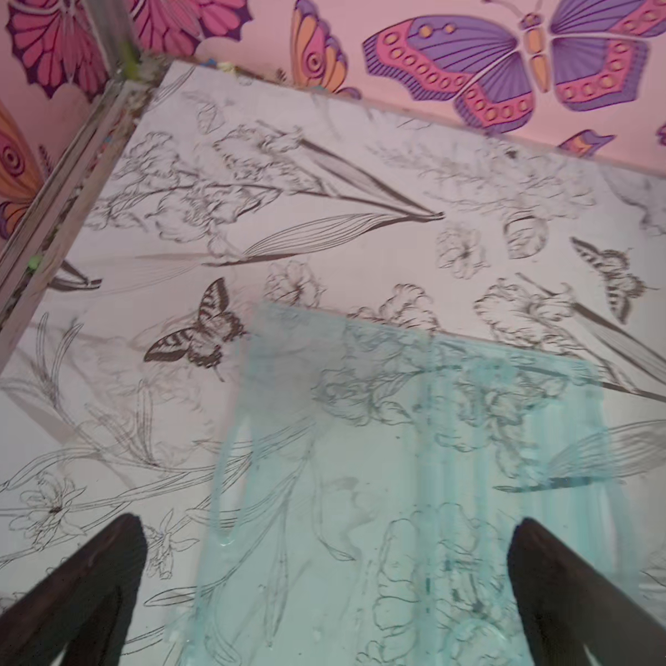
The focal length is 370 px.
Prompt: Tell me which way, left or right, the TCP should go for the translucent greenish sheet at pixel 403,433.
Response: Right, as far as I can tell.

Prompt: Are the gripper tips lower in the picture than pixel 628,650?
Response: No.

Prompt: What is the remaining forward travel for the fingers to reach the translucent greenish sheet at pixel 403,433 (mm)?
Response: 169 millimetres in the pointing direction.

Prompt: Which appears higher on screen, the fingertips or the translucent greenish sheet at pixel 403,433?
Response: The translucent greenish sheet at pixel 403,433 is higher in the picture.

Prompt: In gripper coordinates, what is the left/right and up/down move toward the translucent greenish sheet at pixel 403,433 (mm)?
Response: Shift 60 millimetres to the right and 119 millimetres down.

